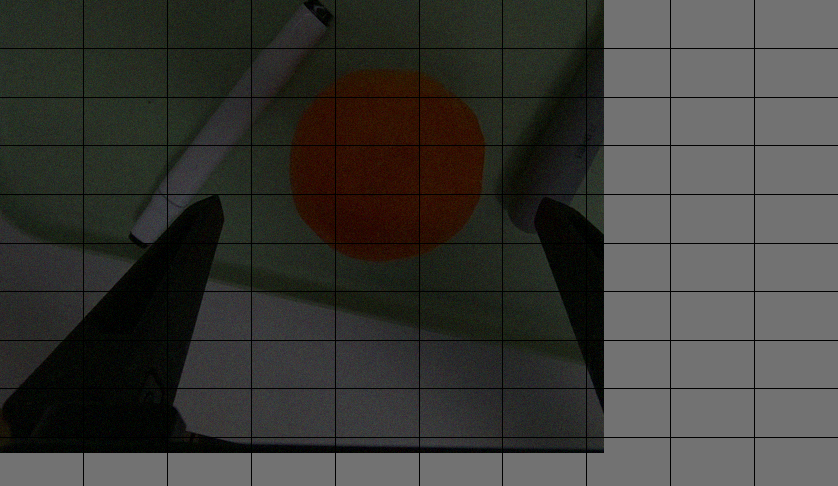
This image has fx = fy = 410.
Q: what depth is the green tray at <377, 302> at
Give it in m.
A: 0.223 m
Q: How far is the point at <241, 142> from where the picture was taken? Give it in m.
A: 0.207 m
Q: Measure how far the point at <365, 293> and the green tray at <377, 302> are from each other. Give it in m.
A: 0.008 m
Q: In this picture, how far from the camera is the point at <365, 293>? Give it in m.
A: 0.224 m
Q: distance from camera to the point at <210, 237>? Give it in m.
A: 0.112 m
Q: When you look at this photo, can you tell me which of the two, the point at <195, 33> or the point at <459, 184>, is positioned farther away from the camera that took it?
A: the point at <195, 33>
